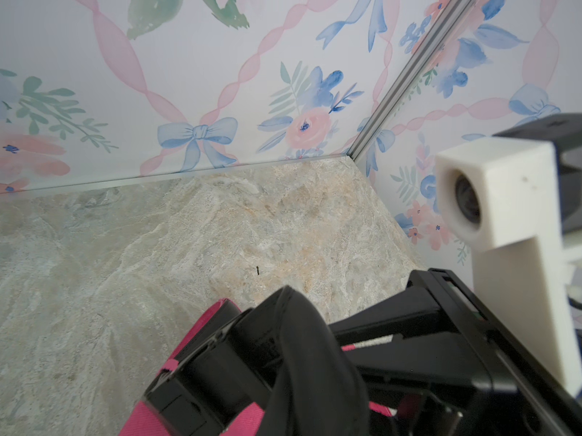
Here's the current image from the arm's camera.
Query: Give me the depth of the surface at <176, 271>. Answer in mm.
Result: approx. 394 millimeters
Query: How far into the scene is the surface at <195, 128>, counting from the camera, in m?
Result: approx. 0.457 meters
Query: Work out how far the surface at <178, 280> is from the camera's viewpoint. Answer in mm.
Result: approx. 387 millimeters
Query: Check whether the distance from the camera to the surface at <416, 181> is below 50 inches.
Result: yes
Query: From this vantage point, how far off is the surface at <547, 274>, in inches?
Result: approx. 2.5 inches
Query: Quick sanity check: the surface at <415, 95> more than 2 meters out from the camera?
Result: no
